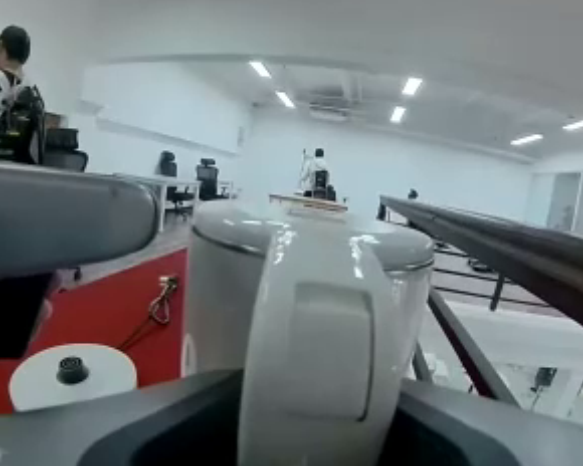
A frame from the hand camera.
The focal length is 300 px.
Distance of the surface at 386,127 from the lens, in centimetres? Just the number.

569.3

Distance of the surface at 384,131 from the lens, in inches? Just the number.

225.6

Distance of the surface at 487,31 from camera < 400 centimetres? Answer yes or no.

yes

